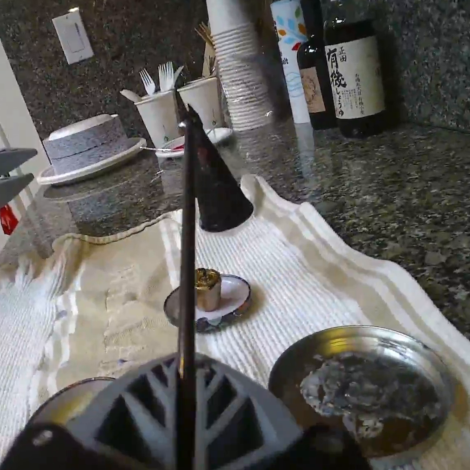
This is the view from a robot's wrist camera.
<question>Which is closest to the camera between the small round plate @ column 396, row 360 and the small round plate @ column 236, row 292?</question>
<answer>small round plate @ column 396, row 360</answer>
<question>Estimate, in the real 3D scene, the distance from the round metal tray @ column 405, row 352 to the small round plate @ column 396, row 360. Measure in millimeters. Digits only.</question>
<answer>6</answer>
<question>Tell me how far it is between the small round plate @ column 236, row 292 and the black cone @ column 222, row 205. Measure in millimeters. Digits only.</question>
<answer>99</answer>
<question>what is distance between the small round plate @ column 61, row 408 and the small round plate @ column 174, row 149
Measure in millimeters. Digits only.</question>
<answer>660</answer>
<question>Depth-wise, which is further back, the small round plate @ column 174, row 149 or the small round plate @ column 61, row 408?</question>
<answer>small round plate @ column 174, row 149</answer>
